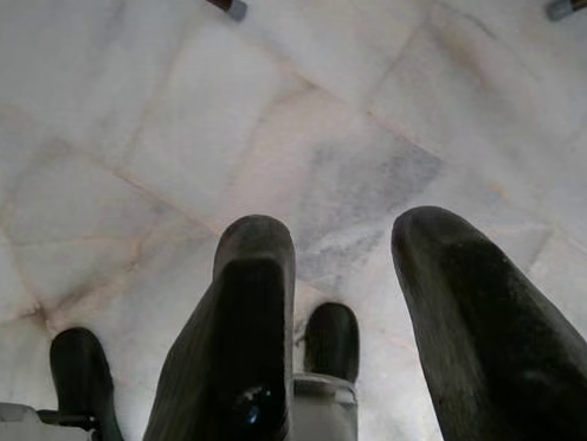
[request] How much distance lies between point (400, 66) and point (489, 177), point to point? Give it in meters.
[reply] 0.201m
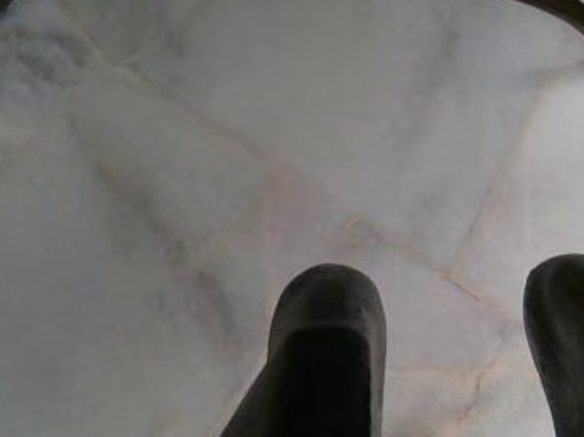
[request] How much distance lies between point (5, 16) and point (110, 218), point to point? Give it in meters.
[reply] 0.230m
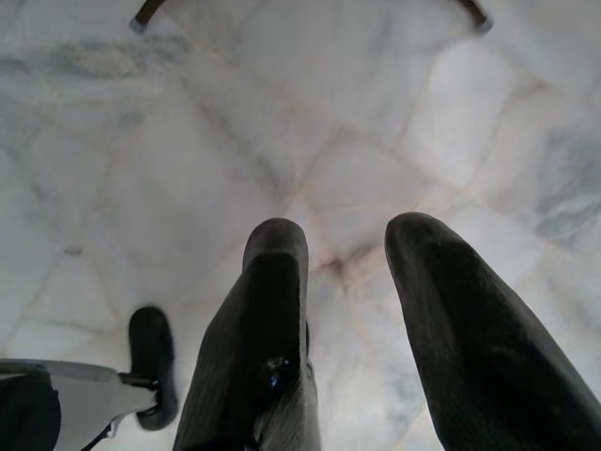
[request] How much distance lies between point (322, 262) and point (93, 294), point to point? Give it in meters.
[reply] 0.403m
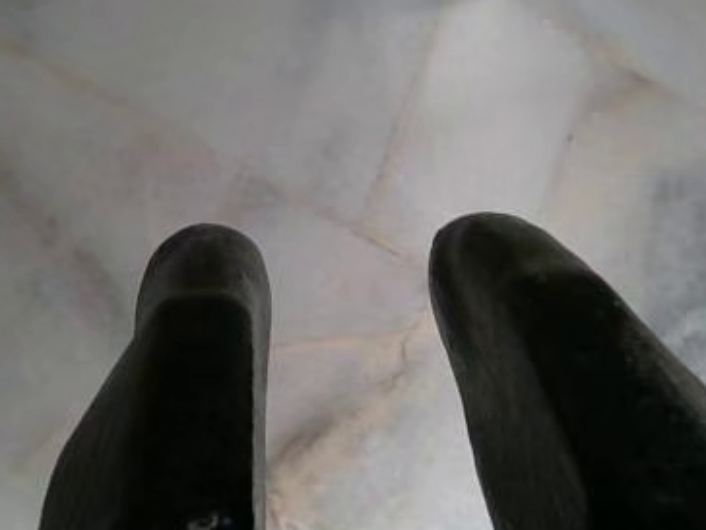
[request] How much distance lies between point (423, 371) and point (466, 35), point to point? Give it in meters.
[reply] 0.300m
